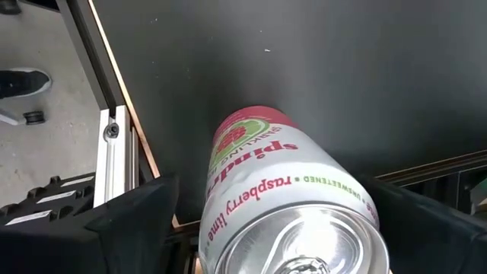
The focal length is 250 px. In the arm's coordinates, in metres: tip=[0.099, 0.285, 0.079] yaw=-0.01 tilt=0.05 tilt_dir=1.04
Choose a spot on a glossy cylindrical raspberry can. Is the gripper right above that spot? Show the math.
Glossy cylindrical raspberry can: at (285, 199)
Where the gripper would land: (268, 180)
Gap right in the image ≈ 0.002 m
Gap up in the image ≈ 0.010 m (as if seen from straight overhead; perspective puts the point's pixel below the landing spot)
Image right, in the arm's axes = (cos(yaw), sin(yaw)) = (cos(-0.01), sin(-0.01)) = (1.000, -0.010)
Image up, in the arm's axes = (-sin(yaw), cos(yaw)) = (0.010, 1.000)
Move = gap right × image right + gap up × image up = 0.002 × (1.000, -0.010) + 0.010 × (0.010, 1.000) = (0.002, 0.010) m
Goal = tip + move = (0.099, 0.285) + (0.002, 0.010) = (0.101, 0.295) m
Distance to move = √(0.002² + 0.010²) = 0.010 m
Lined up (within 0.02 m)? 0.010 < 0.02, so yes
